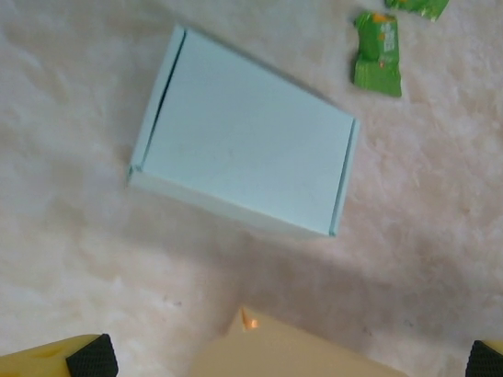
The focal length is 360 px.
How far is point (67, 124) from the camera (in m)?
0.24
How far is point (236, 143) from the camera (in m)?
0.25
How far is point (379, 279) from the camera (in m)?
0.35
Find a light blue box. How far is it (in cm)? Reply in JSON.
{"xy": [235, 142], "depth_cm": 24.6}
